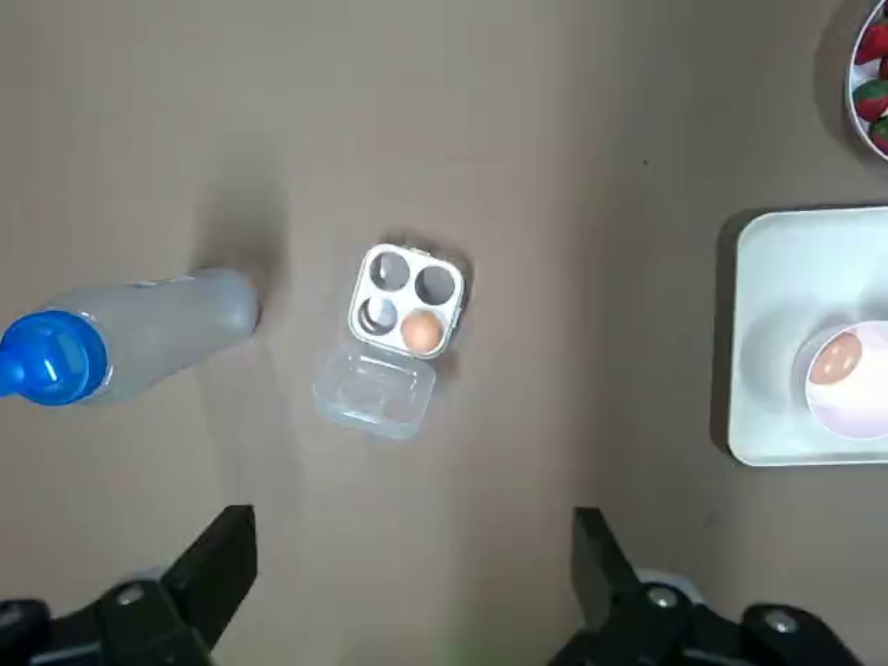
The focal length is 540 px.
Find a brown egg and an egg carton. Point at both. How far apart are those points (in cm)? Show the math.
Brown egg: at (837, 361), depth ~ 52.3 cm
Egg carton: at (403, 280), depth ~ 55.1 cm
Gap in the image plane ~ 43.5 cm
Depth gap = 55.1 - 52.3 = 2.8 cm
Distance = sqrt(gap in the image plane**2 + depth gap**2) = sqrt(43.5**2 + 2.8**2) = 43.6 cm
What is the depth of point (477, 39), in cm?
52.1
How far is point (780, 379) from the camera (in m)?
0.56
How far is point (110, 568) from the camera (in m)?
0.65
